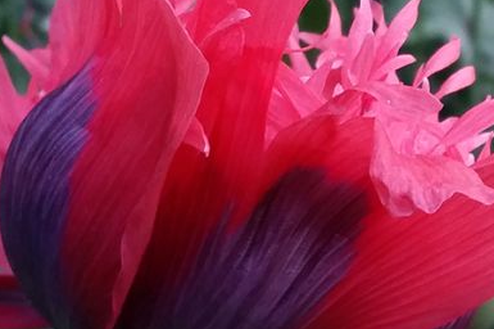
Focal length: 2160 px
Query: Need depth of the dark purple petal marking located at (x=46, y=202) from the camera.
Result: 359 mm.
